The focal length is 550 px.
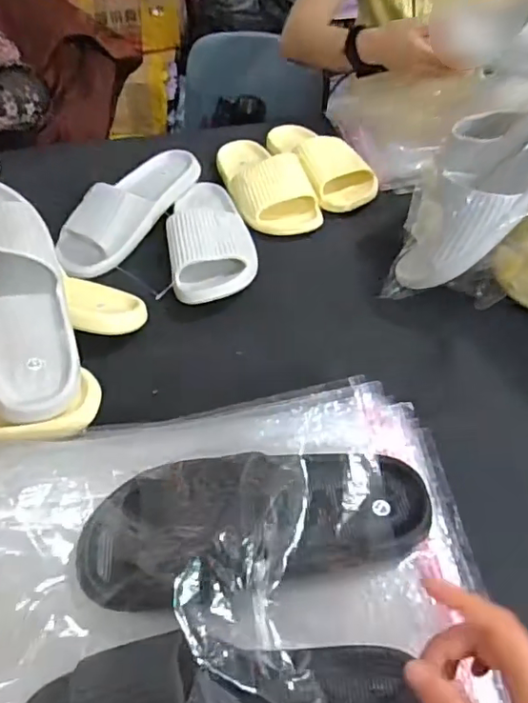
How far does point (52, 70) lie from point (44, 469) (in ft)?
4.061

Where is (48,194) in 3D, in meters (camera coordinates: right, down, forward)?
(-0.386, -0.281, 0.989)

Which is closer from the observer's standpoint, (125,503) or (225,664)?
(225,664)

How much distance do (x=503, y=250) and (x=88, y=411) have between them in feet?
1.526

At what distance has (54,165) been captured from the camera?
3.549ft

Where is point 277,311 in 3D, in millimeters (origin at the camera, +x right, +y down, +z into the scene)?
(19, -55, 751)

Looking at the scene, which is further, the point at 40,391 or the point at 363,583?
the point at 40,391

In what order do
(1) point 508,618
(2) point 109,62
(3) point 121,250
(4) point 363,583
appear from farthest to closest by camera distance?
(2) point 109,62
(3) point 121,250
(4) point 363,583
(1) point 508,618

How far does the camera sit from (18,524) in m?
0.421

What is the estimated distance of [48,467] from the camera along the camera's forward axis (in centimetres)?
46.3

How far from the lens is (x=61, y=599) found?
399 mm

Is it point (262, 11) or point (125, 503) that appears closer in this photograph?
point (125, 503)

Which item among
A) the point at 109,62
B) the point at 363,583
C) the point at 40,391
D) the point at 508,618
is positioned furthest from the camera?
the point at 109,62

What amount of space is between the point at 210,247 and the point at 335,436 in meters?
0.314

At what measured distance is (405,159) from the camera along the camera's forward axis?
0.855m

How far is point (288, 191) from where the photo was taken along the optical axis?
0.773 meters

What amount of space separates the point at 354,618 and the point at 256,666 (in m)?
0.086

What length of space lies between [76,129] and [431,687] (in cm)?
150.4

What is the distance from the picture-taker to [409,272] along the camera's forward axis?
652mm

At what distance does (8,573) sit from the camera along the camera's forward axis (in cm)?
40.1

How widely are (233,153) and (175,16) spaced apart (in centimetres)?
167.2

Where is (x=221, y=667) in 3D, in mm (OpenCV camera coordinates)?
(-25, 183, 319)

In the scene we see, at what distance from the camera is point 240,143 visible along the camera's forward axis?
88.6 cm
